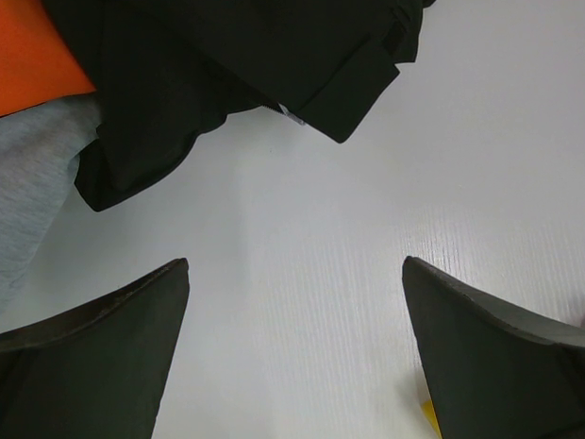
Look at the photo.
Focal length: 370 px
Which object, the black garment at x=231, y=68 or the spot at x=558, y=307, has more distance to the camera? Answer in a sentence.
The spot at x=558, y=307 is the farther one.
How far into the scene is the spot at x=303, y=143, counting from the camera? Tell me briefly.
Maybe 33.6 cm.
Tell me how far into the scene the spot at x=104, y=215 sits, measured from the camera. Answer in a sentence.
It's roughly 33.0 cm from the lens.
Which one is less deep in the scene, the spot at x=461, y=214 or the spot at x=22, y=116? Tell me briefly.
the spot at x=22, y=116
